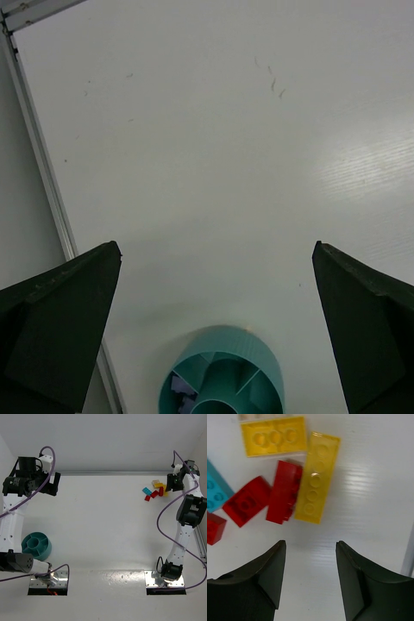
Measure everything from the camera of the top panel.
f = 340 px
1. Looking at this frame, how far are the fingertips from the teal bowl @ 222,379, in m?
Around 0.312 m to the teal bowl @ 222,379.
